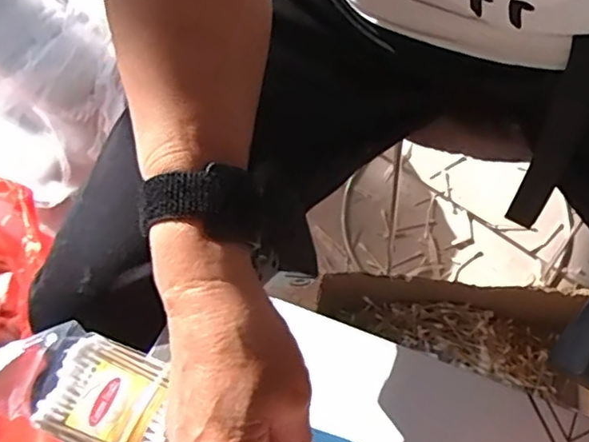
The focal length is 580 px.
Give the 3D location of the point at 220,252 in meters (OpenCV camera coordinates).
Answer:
(-0.032, 0.015, 0.273)

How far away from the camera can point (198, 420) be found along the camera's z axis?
26.1cm

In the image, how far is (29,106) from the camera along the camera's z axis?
30.48 inches

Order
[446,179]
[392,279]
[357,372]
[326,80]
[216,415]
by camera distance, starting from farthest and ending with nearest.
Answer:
[446,179], [392,279], [326,80], [357,372], [216,415]

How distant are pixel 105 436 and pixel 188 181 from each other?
168mm

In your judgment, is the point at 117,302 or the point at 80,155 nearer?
the point at 117,302

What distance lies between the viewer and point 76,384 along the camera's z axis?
14.11 inches

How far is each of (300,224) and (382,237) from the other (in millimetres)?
558

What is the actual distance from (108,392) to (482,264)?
61.5cm

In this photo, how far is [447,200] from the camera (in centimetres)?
88.6

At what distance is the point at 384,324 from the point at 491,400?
0.42 meters

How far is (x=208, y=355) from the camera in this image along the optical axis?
26.4cm

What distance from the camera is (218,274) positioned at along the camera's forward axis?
0.27 metres

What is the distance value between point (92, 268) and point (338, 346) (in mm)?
157

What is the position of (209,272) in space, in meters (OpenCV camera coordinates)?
(-0.036, 0.024, 0.271)

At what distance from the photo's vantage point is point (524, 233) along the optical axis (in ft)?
2.77

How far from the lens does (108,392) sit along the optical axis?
1.165 feet

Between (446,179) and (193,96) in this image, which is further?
(446,179)

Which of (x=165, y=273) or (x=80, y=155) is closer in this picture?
(x=165, y=273)

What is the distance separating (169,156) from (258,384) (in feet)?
0.36

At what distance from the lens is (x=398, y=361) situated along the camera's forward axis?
355mm

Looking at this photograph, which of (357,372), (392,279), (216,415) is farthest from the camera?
(392,279)

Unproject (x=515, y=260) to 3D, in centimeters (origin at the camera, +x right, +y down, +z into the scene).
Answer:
(32.9, 5.8, 82.9)
